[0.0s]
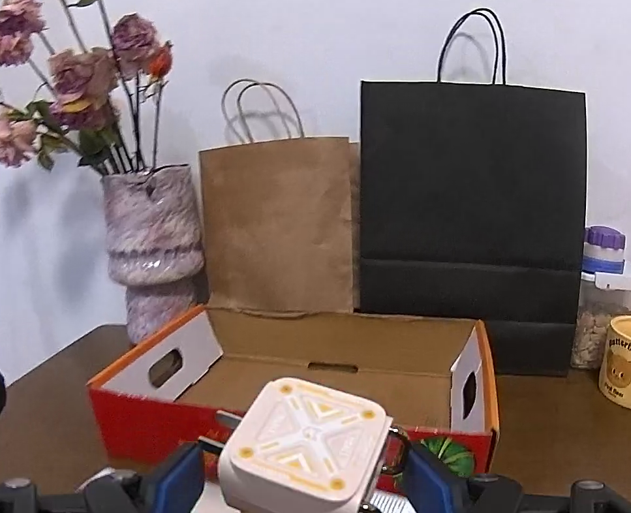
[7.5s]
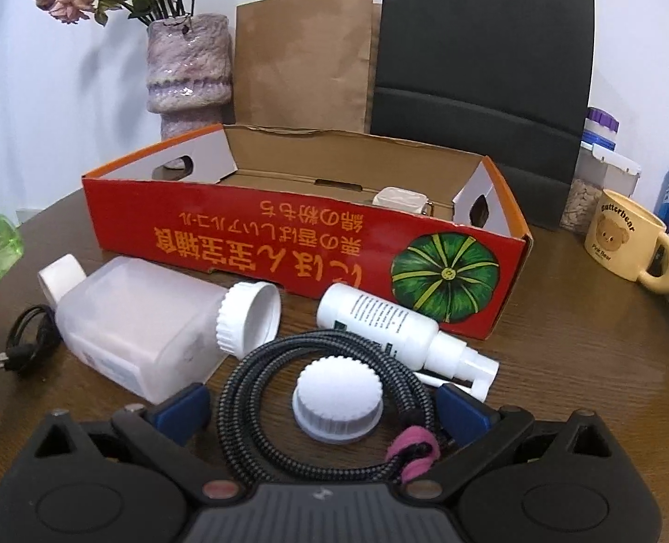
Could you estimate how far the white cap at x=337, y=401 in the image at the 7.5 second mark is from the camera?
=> 13.8 cm
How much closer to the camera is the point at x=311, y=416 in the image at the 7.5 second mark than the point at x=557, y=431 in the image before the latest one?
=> 26.6 cm
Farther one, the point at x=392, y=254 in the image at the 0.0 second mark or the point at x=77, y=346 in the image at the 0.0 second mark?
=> The point at x=77, y=346 in the image at the 0.0 second mark
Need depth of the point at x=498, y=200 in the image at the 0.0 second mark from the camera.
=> 50.0 cm
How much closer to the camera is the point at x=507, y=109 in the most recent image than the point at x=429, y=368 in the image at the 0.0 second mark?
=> 19.8 cm
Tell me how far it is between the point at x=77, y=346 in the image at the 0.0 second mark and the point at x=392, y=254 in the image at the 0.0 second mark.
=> 47.3 cm
